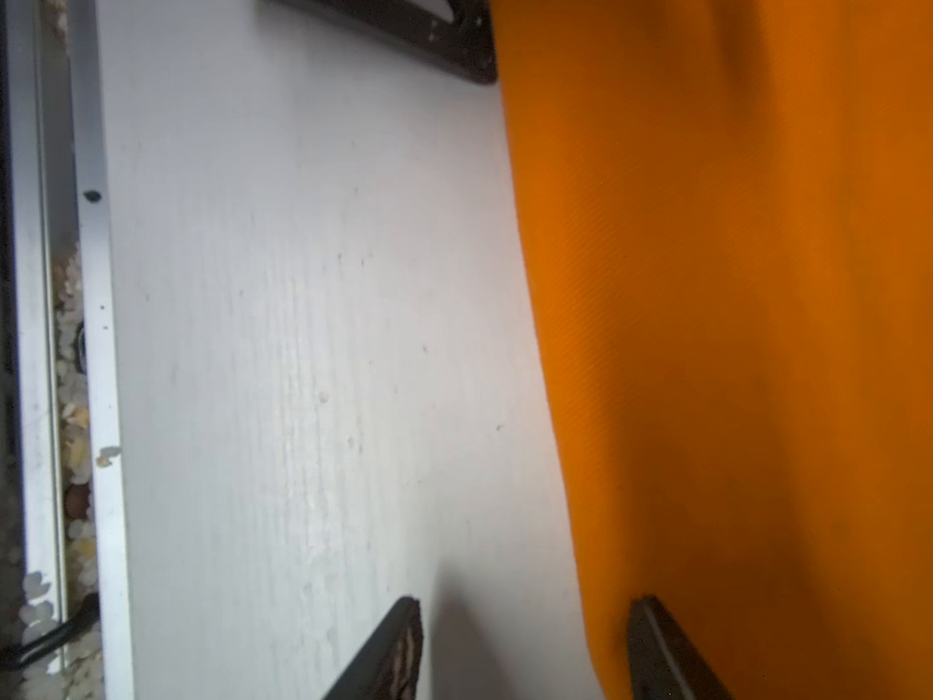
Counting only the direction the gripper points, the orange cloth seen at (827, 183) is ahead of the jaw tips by 2.3 inches.
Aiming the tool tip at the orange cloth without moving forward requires 3.1 inches to the right and 3.1 inches up.
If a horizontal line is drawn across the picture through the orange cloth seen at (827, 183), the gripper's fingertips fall below it.
